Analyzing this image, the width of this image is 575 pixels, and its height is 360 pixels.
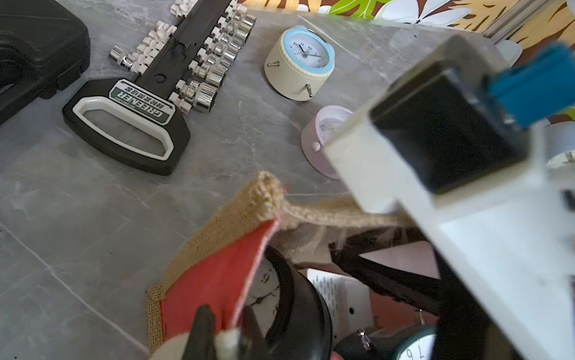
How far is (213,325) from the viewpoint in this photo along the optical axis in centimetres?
8.8

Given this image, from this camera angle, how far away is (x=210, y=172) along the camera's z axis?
0.36m

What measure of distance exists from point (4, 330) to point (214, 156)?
0.775ft

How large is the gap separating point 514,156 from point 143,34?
0.42 meters

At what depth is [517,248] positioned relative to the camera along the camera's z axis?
0.11 meters

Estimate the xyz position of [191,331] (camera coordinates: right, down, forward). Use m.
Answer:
(-0.025, 0.035, 0.085)

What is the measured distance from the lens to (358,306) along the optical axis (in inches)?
11.72

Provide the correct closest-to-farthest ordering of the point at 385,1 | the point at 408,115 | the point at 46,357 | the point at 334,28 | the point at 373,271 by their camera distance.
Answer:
1. the point at 408,115
2. the point at 373,271
3. the point at 46,357
4. the point at 334,28
5. the point at 385,1

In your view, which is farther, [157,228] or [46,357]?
[157,228]

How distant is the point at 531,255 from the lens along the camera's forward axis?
0.11m

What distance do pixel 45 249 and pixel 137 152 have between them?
114mm

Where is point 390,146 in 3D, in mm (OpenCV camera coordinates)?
(29, -10, 105)

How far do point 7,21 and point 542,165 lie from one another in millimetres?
378

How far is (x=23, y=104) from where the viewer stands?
0.871ft

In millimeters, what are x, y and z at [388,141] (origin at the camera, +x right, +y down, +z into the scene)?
(28, -11, 105)

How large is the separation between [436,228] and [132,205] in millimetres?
282

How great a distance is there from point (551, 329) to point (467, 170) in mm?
45

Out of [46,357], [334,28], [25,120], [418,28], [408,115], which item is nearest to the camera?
[408,115]

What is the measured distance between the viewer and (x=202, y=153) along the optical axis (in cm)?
36.9

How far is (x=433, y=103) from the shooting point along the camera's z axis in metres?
0.09

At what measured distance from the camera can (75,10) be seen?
359 millimetres

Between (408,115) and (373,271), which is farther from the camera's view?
(373,271)
